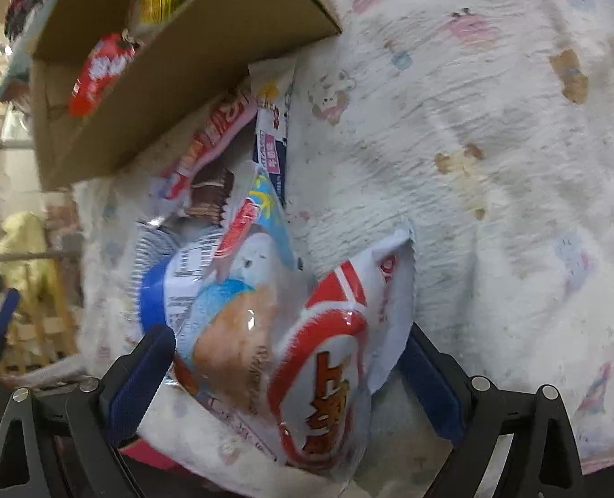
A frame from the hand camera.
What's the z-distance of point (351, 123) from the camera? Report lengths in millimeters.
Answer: about 123 mm
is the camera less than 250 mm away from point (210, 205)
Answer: yes
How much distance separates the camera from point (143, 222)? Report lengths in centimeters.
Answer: about 17.0 cm
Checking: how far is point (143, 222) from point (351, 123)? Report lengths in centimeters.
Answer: about 14.8 cm
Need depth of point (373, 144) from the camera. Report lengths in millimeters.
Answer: about 118 mm
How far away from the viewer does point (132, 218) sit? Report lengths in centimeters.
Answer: about 22.9 cm
